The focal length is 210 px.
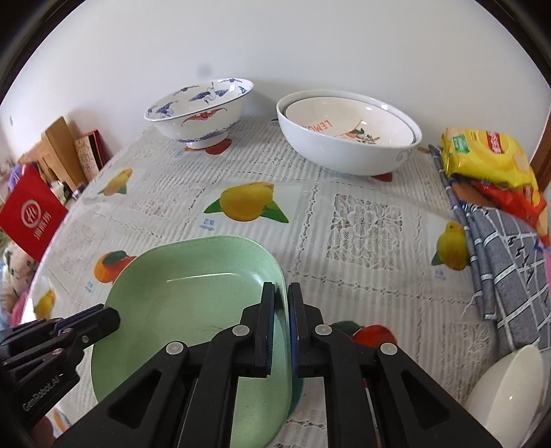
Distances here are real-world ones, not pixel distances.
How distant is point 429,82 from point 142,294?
50.0cm

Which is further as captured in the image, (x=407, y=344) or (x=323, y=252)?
(x=323, y=252)

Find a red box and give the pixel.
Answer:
[29,215]

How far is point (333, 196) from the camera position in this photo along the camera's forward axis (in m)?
0.224

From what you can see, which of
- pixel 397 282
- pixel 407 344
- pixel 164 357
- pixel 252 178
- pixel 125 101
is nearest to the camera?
pixel 164 357

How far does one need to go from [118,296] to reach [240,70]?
406 millimetres

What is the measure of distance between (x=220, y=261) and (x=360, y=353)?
11.1cm

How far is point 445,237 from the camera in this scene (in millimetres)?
190

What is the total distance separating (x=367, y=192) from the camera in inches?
8.88

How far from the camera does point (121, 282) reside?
0.430ft

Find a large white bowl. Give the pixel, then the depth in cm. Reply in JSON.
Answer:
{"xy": [347, 132], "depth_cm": 30.0}

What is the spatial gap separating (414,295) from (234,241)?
0.537 ft

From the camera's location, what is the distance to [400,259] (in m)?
0.183

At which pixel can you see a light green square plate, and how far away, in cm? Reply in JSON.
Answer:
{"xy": [192, 302], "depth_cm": 14.0}

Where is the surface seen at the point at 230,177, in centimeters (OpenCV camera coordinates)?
(-6.3, -7.2, 25.6)

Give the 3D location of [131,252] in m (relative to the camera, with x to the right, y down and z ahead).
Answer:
(-0.166, 0.019, 0.196)

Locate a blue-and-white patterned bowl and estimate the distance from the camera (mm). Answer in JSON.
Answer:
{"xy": [201, 110], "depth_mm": 216}

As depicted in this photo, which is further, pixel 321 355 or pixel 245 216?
pixel 245 216

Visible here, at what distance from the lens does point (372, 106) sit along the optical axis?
0.276 meters

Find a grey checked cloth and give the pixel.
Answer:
(509,272)

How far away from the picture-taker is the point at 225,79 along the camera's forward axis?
307mm

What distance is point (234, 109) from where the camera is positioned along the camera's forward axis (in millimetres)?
252
